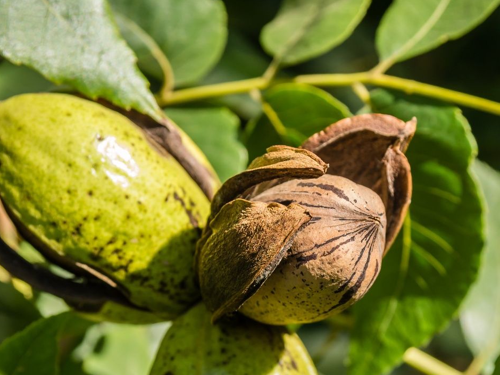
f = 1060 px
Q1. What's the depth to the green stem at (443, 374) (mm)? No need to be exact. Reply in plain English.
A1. That's 240 mm.

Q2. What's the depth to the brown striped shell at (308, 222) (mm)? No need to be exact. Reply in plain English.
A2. That's 164 mm.

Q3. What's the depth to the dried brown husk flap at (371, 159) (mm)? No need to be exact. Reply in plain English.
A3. That's 177 mm.

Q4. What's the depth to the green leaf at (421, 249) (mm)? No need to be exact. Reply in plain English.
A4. That's 206 mm.

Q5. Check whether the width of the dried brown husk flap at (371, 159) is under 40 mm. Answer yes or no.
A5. yes

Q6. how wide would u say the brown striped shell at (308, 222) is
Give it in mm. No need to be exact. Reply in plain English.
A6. 27 mm wide.

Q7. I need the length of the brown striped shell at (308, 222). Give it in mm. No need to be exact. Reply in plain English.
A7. Approximately 43 mm.

